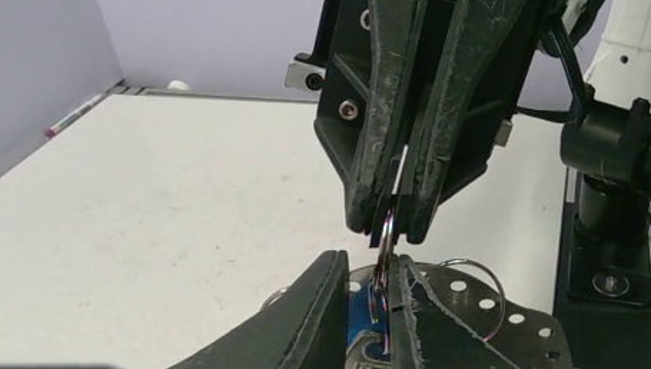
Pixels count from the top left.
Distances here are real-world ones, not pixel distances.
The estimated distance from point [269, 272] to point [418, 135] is 19 inches.
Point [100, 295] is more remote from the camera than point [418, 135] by 18 inches.
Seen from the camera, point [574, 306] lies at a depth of 20 inches.
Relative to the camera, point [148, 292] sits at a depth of 24 inches.
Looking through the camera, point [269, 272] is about 24 inches away.
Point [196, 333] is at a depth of 22 inches.
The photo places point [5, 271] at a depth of 27 inches.
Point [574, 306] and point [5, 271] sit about 22 inches from each other.
